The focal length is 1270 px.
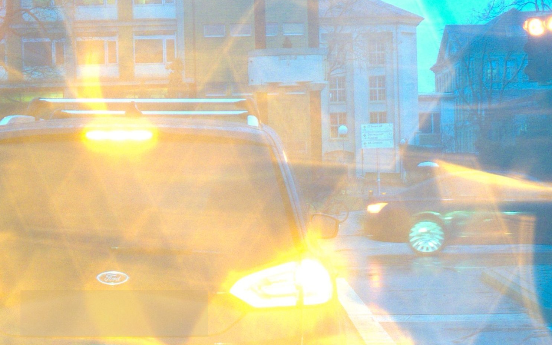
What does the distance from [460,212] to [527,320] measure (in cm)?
125

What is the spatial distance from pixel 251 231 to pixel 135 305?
0.52 metres

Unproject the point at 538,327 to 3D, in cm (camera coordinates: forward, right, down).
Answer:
(1238, 256, 151)

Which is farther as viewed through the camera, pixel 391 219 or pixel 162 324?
pixel 391 219

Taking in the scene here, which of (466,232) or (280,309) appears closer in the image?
(280,309)

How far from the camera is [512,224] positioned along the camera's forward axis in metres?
12.6

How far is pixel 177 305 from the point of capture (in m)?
4.73

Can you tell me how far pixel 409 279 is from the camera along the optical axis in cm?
1263

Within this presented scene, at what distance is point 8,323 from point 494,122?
860 centimetres

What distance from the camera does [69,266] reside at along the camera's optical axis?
4.76 metres

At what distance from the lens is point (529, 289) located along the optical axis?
1246cm

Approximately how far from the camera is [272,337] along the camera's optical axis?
4722 mm

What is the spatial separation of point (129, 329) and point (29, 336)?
14.6 inches

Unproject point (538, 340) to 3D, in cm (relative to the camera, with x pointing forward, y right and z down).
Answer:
(1241, 256, 163)

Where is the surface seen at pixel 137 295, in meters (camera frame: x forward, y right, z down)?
(4.74, -0.52, 0.46)

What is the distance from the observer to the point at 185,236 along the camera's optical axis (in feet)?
15.6

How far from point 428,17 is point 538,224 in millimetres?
4096

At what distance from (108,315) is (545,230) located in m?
8.45

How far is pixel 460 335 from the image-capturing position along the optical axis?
41.1 feet

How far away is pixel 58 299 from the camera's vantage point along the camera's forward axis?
15.5 feet

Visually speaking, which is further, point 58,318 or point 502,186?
point 502,186
